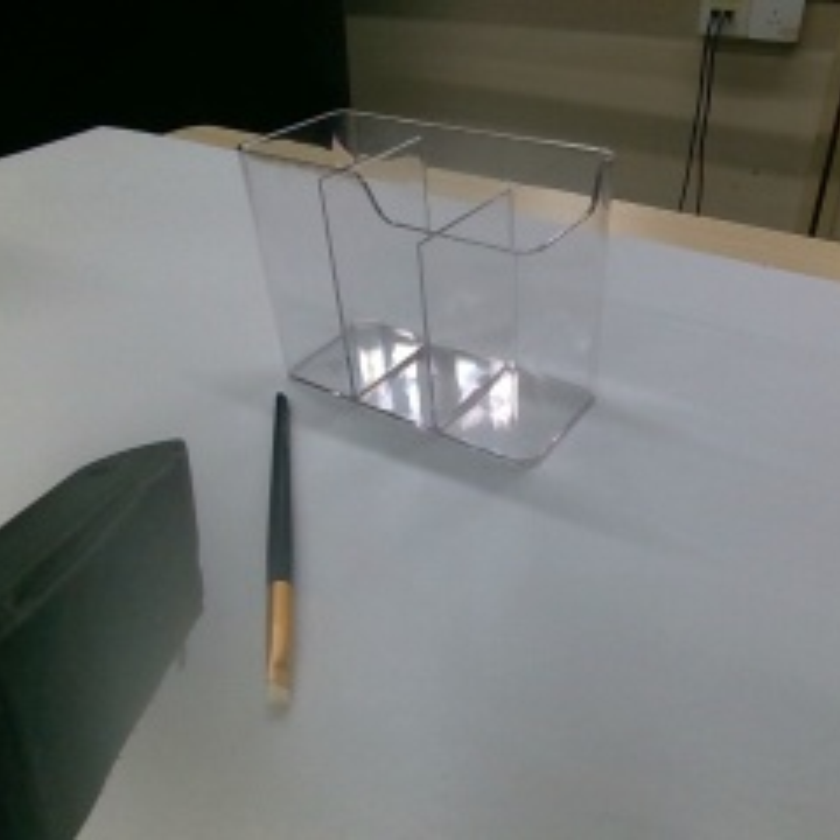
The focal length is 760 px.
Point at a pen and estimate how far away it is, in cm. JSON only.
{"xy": [278, 509], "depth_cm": 26.1}
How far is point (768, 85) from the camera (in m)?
1.358
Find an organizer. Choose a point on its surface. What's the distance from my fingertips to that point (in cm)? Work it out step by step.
Where the fingertips would meet: pixel (541, 462), depth ≈ 11.2 cm
Organizer: pixel (425, 320), depth ≈ 26.7 cm
Forward = object depth − fingertip depth = 26.7 − 11.2 = 15.5 cm
Right of the fingertips ≈ -2.9 cm
Down from the fingertips ≈ -4.1 cm
Total distance = √(forward² + right² + down²) = √(15.5² + (-2.9)² + (-4.1)²) = 16.3 cm
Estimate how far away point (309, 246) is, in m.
0.281
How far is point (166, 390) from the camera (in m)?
0.333
